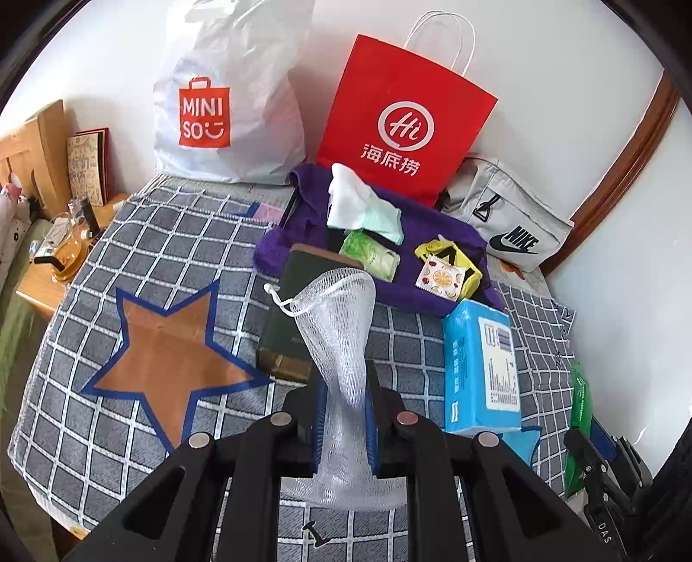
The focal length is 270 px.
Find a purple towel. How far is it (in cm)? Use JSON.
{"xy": [433, 225], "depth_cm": 44.8}
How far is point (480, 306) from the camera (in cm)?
30.4
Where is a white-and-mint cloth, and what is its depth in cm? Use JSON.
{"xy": [359, 208], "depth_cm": 32.4}
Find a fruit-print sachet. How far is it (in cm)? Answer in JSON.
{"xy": [443, 279], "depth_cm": 36.2}
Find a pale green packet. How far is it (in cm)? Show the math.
Location: (372, 257)
Edges: (345, 239), (395, 271)
Apparent size = sqrt((395 - 345)^2 + (271 - 239)^2) = 59 px
Real size ≈ 7.4 cm
Distance = focal length * real size / apparent size = 270 * 7.4 / 59 = 33.9 cm
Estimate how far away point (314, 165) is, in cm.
39.3
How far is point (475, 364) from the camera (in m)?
0.26
